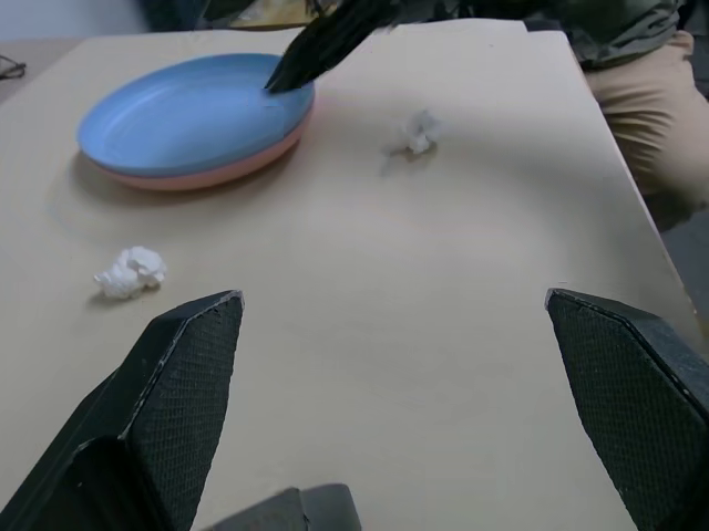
- Length of the straight line joining the pink plate at pixel (213, 178) and the spot at (198, 96)? Give it in centimeters. Answer in a sentence.
- The distance of the pink plate at pixel (213, 178) from the spot at (198, 96) is about 16.3 centimeters.
- From the camera's point of view, which is nearer: the spot at (672, 486) or the pink plate at pixel (213, 178)? Answer in a sentence.
- Between the spot at (672, 486) and the pink plate at pixel (213, 178), the lens is nearest to the spot at (672, 486).
- Next: the spot at (374, 336) or the spot at (575, 133), which is closer to the camera? Answer in a sentence.
- Checking the spot at (374, 336) against the spot at (575, 133), the one with less depth is the spot at (374, 336).
